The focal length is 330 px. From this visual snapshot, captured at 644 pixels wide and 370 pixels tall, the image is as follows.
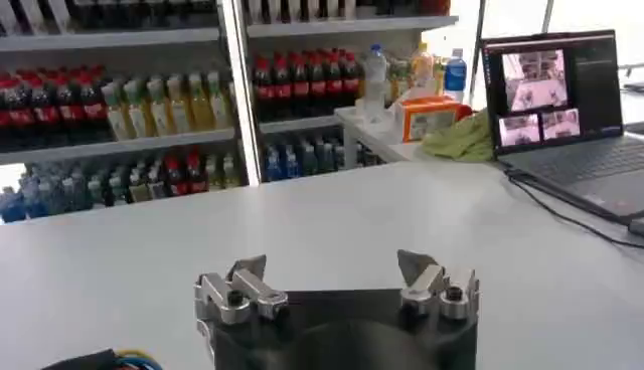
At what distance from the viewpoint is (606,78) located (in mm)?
734

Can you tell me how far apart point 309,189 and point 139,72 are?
1.265 m

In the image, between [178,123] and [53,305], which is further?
[178,123]

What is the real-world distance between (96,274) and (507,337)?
46.9cm

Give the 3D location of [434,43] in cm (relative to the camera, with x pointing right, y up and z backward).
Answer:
(56.8, 77.3, -173.6)

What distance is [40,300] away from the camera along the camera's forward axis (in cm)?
37.7

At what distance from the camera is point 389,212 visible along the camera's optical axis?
1.713ft

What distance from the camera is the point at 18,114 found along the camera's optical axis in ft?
3.641

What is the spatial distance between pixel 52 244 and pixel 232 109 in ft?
2.829

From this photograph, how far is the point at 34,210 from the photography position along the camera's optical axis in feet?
3.988

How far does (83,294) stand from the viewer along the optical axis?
0.382m

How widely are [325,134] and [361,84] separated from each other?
309mm

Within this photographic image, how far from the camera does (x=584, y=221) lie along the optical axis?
0.472m

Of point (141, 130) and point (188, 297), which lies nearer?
point (188, 297)

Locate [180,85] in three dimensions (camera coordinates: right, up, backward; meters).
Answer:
(-0.542, 0.392, -1.235)

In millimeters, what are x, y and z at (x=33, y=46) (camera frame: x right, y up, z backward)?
(-943, 466, -1065)

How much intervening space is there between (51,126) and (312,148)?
94.5cm

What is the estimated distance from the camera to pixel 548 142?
70.9 cm

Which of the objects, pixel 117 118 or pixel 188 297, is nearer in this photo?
pixel 188 297

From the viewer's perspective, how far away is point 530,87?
69.5 cm

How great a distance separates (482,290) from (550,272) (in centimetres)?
9.1

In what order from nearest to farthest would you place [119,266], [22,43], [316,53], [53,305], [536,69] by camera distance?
[53,305] → [119,266] → [536,69] → [22,43] → [316,53]

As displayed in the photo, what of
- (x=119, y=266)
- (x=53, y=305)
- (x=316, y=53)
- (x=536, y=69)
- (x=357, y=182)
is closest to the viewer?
(x=53, y=305)
